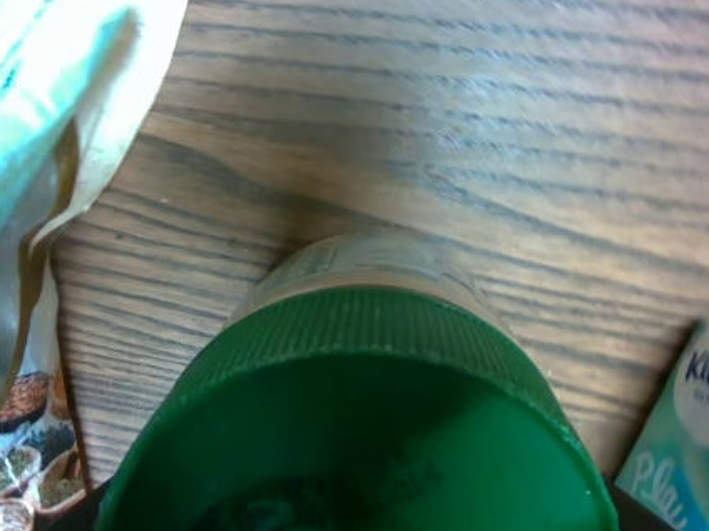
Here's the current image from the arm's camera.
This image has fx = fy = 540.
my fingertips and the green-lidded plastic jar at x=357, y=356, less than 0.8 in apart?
no
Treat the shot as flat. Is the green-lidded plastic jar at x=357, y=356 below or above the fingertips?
above
